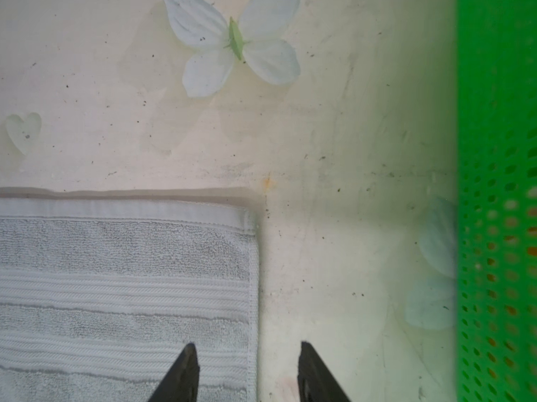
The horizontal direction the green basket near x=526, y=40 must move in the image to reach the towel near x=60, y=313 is left.
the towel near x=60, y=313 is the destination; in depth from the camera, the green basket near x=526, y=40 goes farther
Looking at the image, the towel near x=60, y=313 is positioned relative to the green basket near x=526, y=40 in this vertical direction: down.
